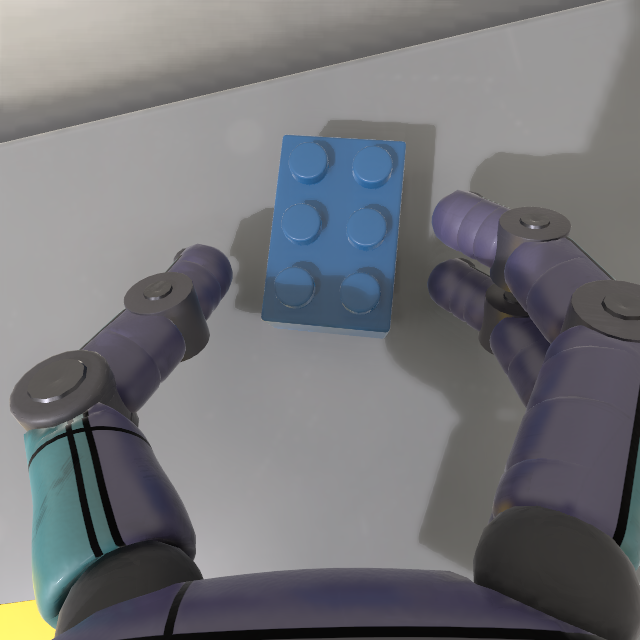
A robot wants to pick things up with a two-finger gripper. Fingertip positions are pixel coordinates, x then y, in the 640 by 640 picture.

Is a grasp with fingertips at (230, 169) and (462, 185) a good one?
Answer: Yes

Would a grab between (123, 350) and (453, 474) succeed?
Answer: No

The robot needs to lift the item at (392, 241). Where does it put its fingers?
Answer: [[230, 235], [447, 252]]

